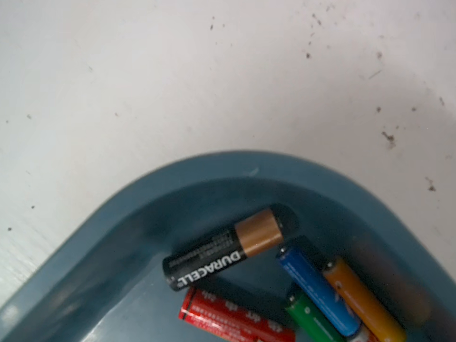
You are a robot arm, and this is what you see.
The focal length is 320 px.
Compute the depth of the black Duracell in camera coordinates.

Roughly 126 mm from the viewpoint.

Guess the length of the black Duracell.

I'd put the black Duracell at 50 mm.

